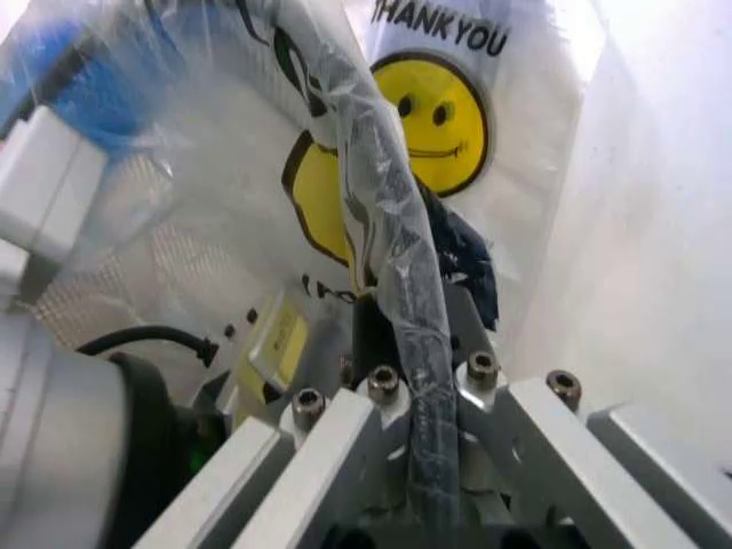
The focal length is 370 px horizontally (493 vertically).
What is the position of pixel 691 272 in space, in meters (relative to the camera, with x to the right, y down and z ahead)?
(0.327, -0.002, 0.362)

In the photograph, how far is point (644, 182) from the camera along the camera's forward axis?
0.354 meters

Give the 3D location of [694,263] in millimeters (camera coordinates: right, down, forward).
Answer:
(327, -9, 359)

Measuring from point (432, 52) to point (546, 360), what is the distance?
29.8cm

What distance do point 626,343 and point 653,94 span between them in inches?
7.74

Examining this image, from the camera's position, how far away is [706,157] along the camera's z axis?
33.1 centimetres

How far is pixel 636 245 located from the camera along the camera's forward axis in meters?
0.373

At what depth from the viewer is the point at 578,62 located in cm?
29.5

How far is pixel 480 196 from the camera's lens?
402mm

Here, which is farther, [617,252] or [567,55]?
[617,252]

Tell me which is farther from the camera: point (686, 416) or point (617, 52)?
point (686, 416)

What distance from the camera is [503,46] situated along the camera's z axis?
0.345 m

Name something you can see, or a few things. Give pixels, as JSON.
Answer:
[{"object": "bag", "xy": [383, 193]}]

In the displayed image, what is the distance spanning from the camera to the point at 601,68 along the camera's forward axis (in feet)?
1.115

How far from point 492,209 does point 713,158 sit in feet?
0.627

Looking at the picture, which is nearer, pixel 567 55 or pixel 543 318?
pixel 567 55

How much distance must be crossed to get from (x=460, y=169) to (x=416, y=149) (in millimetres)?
54

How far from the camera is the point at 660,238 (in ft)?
1.192
